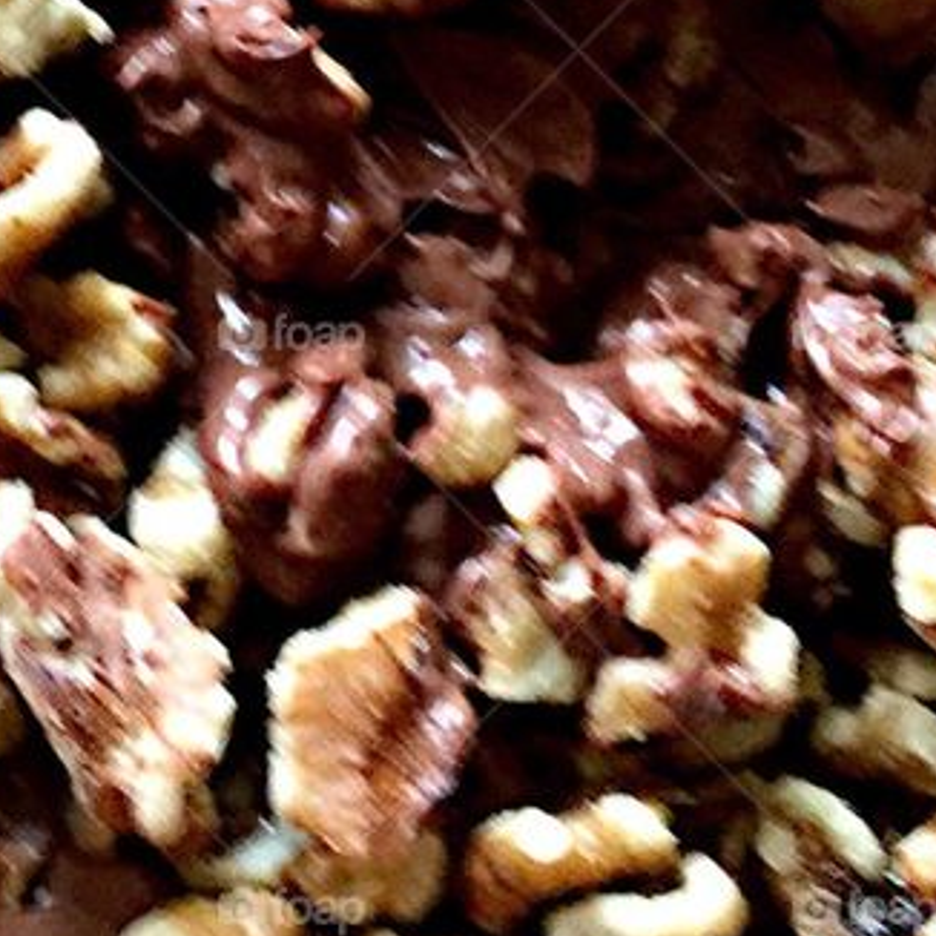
<question>Say how far the chopped walnut near (113, 676) is from the spot at (119, 268). Give it in metres. Round it.</question>
<answer>0.03 m.</answer>
<question>Estimate the true distance between the spot at (271, 113) and the spot at (90, 262). Give it in metres. Round it.</question>
<answer>0.02 m.</answer>
<question>Tell me the distance from the camera to the chopped walnut near (113, 676). Give it in metres. Round it.</question>
<answer>0.27 m.</answer>
<question>Estimate the distance from the camera to the spot at (676, 592). Give it in metres. Round it.</question>
<answer>0.27 m.</answer>
